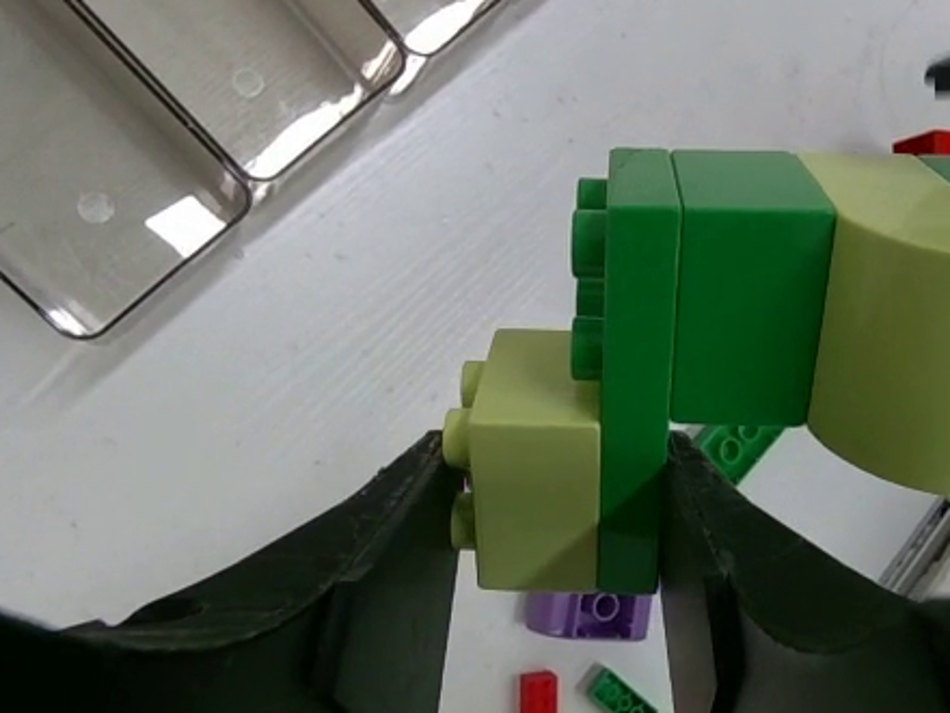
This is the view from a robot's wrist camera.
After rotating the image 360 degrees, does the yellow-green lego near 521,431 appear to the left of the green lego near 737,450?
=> Yes
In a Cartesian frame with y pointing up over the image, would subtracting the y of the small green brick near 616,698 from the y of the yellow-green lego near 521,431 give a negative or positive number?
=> Positive
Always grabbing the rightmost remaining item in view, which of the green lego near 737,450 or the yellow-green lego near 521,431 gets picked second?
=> The yellow-green lego
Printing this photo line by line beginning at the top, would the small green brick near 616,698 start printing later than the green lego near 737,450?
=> Yes
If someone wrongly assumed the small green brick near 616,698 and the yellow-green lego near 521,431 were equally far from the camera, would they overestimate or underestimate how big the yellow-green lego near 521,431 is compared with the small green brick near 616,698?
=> Overestimate
